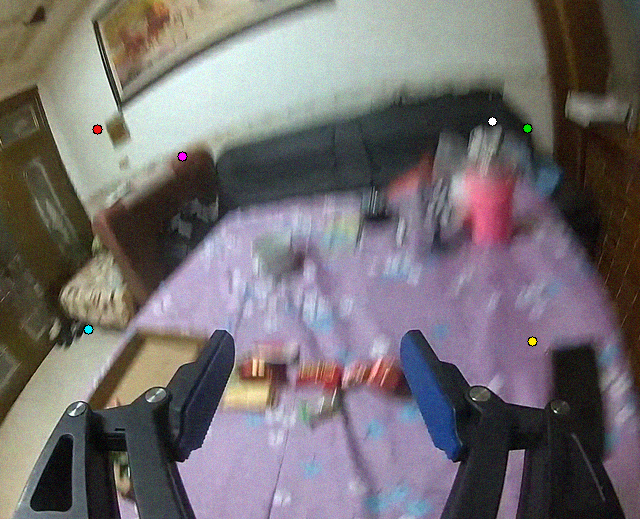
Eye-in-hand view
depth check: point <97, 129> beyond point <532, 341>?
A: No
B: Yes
B
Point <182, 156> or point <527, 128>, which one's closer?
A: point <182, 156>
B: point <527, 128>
B
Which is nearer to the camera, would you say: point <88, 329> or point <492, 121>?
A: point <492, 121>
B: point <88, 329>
A
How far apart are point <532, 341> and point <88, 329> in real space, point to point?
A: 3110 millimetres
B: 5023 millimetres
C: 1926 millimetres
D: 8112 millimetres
A
